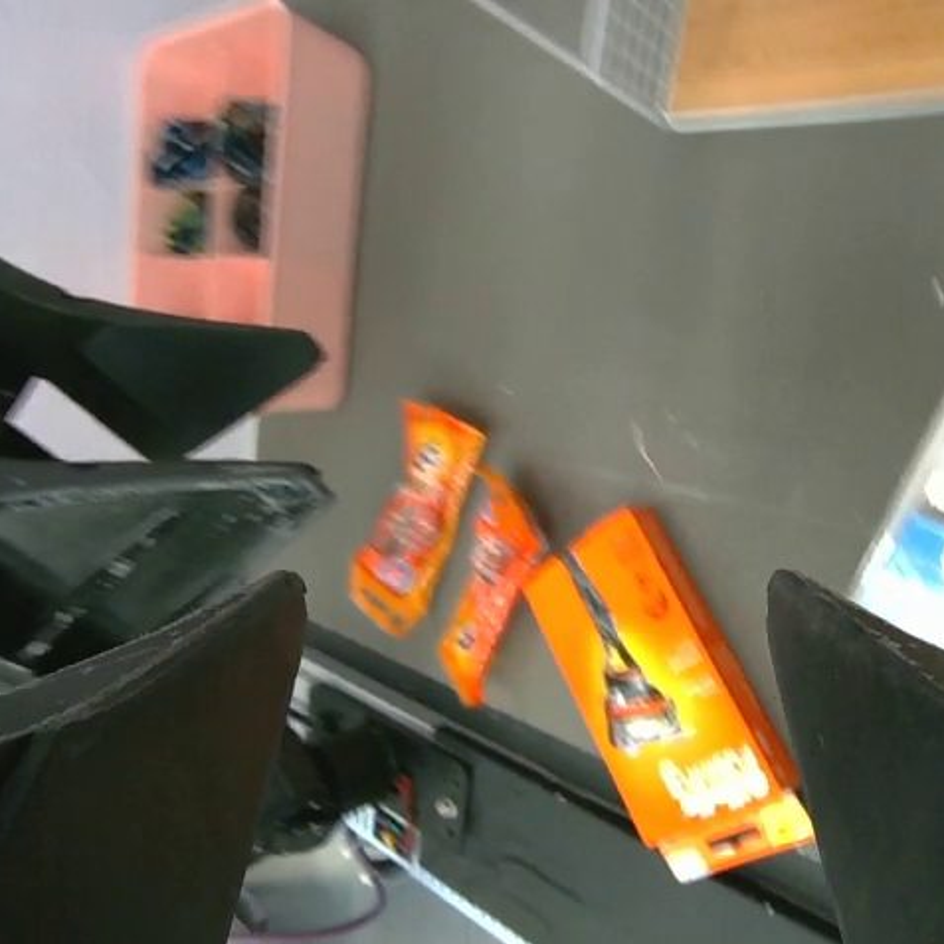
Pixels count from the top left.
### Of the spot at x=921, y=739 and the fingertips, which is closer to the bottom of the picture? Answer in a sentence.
The spot at x=921, y=739 is nearer the bottom of the picture than the fingertips.

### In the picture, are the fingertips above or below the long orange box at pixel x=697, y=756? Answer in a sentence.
The fingertips appear above the long orange box at pixel x=697, y=756 in the picture.

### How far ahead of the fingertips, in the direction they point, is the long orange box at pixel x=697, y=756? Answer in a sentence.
Moving straight along its axis, the tool tip reaches the level of the long orange box at pixel x=697, y=756 after 8.0 centimetres.

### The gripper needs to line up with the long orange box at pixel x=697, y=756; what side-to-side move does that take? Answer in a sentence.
The lateral move that lines the hand up with the long orange box at pixel x=697, y=756 is 8.4 centimetres to the right.

